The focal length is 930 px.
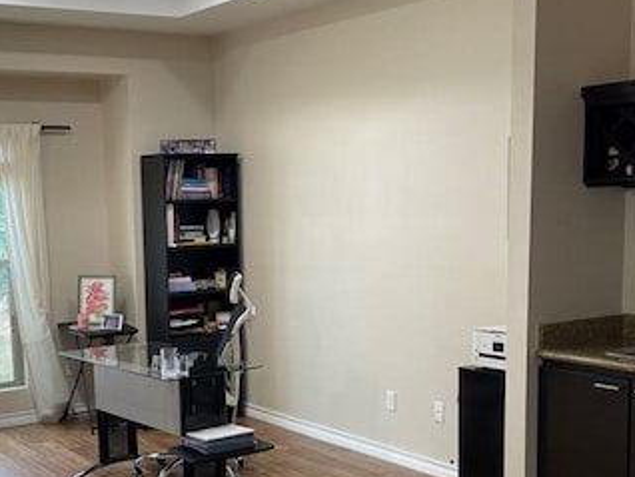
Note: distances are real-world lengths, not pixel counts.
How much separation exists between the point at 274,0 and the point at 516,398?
9.59 ft

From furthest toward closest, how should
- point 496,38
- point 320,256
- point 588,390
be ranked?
point 320,256 → point 496,38 → point 588,390

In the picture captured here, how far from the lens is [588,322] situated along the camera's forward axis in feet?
13.7

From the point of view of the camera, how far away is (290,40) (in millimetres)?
6227

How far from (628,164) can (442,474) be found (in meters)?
2.05

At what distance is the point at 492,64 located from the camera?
4917mm

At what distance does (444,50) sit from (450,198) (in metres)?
0.79

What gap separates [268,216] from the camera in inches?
256

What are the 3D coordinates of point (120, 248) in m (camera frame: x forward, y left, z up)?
(6.87, 1.47, -0.07)

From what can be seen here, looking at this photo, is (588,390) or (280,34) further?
(280,34)

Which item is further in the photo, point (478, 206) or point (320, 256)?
point (320, 256)

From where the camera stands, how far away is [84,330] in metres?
6.38

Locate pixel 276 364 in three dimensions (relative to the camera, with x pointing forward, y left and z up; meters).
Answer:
(6.51, 0.29, -0.89)

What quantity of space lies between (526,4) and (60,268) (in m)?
4.07

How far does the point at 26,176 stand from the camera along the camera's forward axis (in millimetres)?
6467

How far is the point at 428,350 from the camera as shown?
5.29 metres

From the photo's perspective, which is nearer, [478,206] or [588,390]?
[588,390]

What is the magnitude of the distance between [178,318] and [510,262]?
309 cm

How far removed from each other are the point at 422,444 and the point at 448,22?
2.32m

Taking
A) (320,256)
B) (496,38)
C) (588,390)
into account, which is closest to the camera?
(588,390)

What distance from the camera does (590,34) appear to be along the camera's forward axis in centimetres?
415

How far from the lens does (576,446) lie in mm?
3869

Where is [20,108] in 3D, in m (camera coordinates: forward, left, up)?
(6.55, 2.11, 0.92)
